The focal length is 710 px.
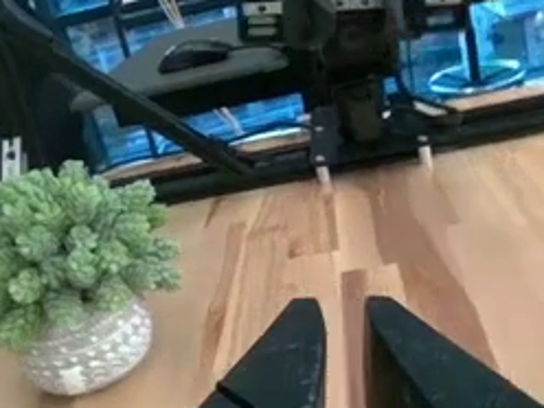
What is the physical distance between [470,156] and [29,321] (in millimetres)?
470

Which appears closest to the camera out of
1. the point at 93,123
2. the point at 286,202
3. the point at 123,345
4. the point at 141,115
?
the point at 123,345

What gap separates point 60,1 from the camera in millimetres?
3575

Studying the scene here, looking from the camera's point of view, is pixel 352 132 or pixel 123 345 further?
pixel 352 132

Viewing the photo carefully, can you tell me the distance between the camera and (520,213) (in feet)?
1.89

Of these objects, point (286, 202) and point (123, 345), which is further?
point (286, 202)

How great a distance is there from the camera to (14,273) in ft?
1.40

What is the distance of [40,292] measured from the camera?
422 mm

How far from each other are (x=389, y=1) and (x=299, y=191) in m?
0.26

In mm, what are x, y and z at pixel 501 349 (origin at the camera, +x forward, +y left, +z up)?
(420, -136, -87)

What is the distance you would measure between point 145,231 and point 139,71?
0.86 metres

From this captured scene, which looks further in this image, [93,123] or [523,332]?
[93,123]

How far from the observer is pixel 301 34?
55.0cm

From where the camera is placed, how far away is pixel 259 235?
65.6 centimetres

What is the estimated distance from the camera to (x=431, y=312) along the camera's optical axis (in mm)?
473

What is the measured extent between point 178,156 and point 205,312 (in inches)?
14.69

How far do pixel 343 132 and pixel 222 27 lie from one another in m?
0.70

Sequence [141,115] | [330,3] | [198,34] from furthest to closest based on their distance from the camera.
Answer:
[198,34]
[141,115]
[330,3]

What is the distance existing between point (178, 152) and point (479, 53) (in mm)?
2855

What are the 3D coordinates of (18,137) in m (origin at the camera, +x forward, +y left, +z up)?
(0.765, 0.272, 0.072)

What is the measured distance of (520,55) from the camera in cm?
340.7

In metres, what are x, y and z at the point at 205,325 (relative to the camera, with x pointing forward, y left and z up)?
(0.526, 0.049, -0.090)

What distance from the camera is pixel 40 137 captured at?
0.77 metres
